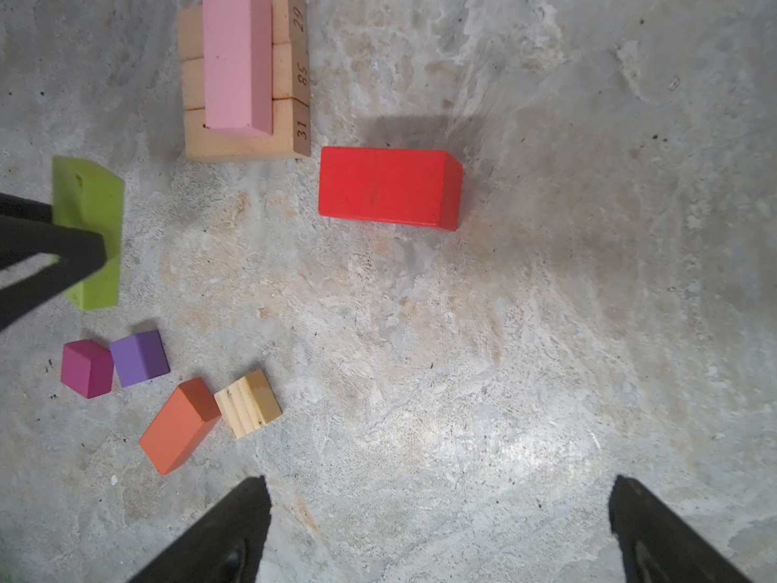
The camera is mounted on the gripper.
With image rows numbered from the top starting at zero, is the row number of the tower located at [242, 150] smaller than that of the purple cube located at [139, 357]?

yes

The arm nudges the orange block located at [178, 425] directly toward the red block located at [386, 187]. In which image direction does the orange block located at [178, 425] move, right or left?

right

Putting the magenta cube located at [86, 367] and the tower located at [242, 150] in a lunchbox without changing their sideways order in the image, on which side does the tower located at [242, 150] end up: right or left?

right

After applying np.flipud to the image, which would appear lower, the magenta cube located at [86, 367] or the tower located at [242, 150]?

the tower

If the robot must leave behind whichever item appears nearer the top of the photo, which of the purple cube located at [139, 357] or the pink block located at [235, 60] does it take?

the purple cube

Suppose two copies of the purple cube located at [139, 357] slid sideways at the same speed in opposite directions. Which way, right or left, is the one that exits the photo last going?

right

